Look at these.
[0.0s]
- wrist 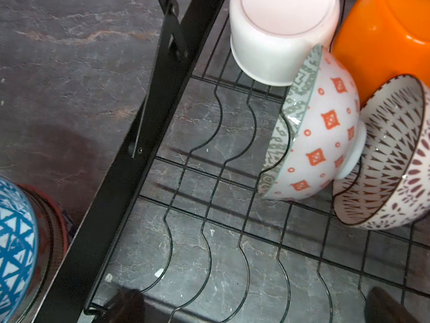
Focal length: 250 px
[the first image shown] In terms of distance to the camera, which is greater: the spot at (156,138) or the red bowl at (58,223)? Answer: The spot at (156,138)
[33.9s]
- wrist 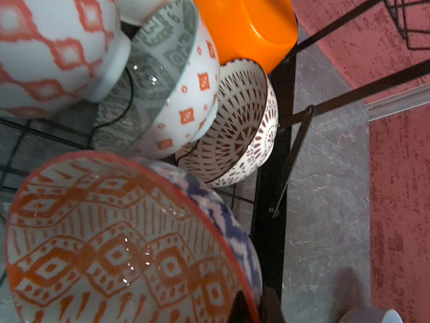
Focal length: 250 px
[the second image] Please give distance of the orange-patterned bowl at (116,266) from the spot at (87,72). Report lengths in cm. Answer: About 10.0 cm
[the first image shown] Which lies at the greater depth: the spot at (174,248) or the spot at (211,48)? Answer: The spot at (211,48)
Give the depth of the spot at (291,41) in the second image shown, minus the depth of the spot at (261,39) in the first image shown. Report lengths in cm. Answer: 3.7 cm
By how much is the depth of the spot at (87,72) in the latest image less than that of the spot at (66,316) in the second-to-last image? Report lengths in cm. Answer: 5.9 cm
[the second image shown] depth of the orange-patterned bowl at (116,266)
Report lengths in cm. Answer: About 15.0 cm
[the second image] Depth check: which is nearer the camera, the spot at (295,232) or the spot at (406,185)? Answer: The spot at (295,232)
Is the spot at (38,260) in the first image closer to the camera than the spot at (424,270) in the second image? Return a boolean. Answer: True
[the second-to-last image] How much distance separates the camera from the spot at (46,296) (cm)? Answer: About 17.8 cm
